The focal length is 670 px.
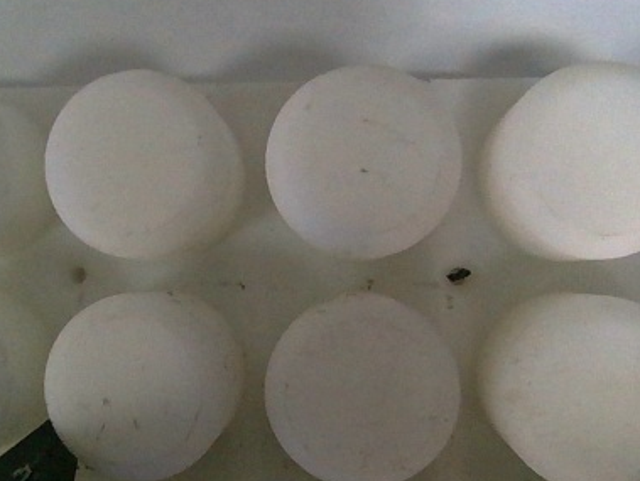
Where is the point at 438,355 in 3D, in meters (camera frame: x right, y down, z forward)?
(0.015, 0.015, 0.085)

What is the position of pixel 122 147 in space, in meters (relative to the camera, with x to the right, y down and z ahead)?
(-0.025, -0.012, 0.085)

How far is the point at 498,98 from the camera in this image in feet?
0.331

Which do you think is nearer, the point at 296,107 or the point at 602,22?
the point at 296,107

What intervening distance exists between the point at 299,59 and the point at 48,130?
0.041 metres

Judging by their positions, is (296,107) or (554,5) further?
(554,5)

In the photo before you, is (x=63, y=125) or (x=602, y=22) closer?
(x=63, y=125)

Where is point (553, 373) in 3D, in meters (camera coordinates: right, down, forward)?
(0.029, 0.017, 0.084)

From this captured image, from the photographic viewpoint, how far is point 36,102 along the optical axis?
101 mm

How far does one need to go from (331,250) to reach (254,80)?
0.040 meters

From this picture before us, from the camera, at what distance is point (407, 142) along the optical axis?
0.277ft

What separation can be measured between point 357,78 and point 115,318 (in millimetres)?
43

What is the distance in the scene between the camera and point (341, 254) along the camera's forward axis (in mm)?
86

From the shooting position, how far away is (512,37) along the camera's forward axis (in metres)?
0.111

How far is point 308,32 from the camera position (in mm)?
112

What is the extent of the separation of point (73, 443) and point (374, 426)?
39 mm

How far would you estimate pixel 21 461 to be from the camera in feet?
0.265

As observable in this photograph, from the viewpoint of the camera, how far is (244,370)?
0.097 meters

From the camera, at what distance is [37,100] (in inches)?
3.99

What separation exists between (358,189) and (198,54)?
4.5 centimetres
